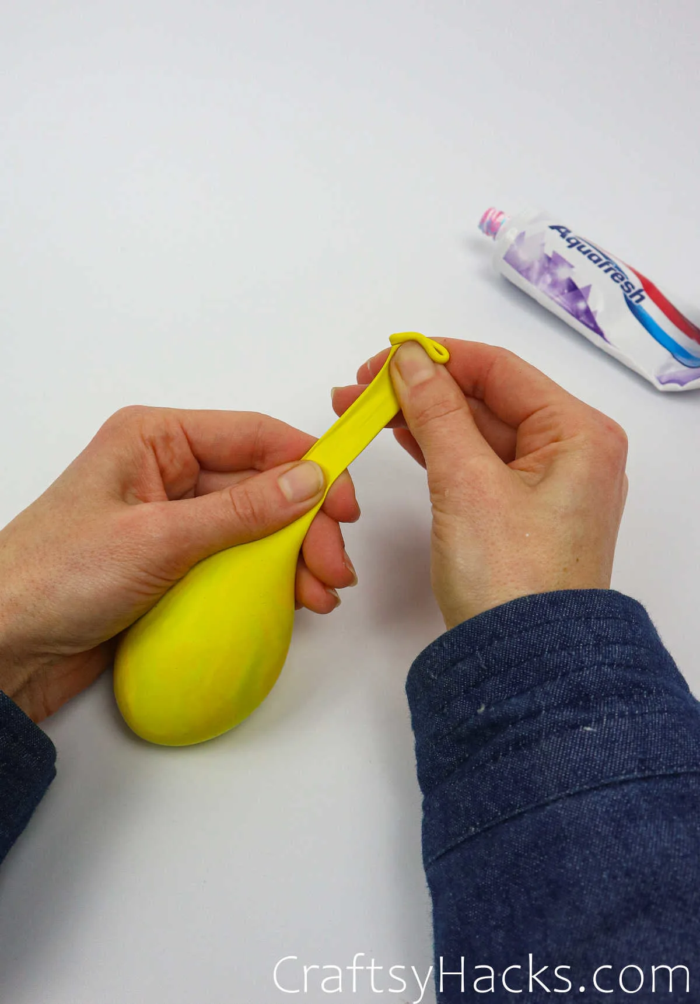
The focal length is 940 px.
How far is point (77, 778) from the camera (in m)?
0.322
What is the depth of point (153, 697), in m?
0.317
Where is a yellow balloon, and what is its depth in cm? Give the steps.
Position in the image: (235, 605)
Edges: (144, 738), (425, 338)
Apparent size = √((425 - 144)² + (738 - 338)²) = 489 px
True size ≈ 17.0 cm
Depth = focal length · true size / apparent size = 940 · 17.0 / 489 = 32.7 cm
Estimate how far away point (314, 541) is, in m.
0.347
